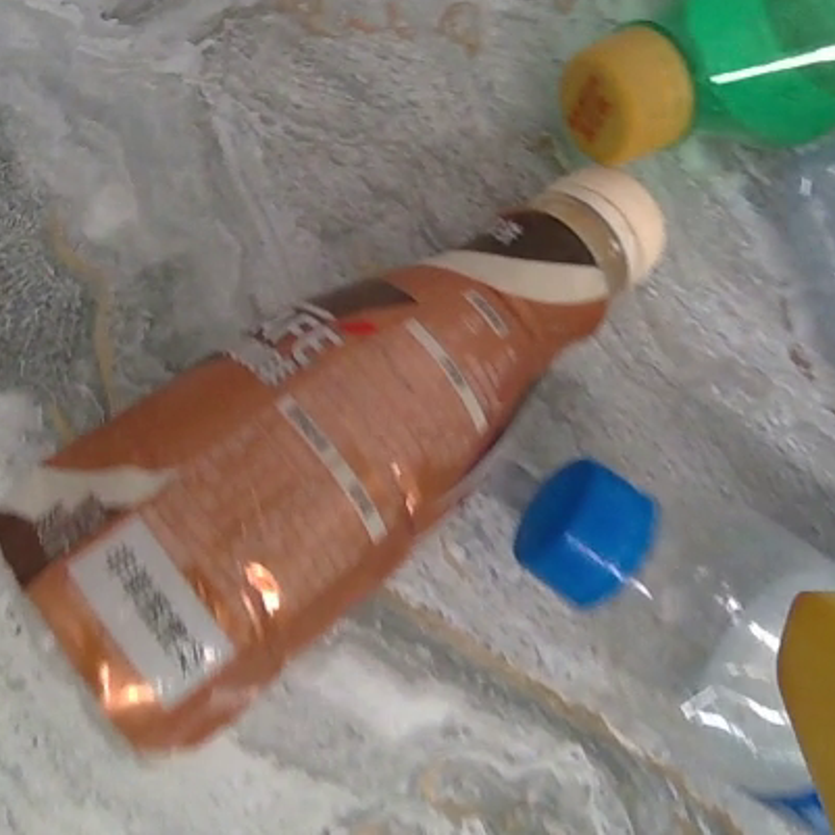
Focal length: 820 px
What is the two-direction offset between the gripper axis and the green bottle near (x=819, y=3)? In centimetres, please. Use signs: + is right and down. [10.5, -6.1]
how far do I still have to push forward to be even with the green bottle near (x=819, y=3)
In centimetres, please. 13.5
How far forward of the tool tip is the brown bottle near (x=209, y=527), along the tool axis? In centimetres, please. 3.9
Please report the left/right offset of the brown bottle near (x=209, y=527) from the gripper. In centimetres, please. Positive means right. -2.6
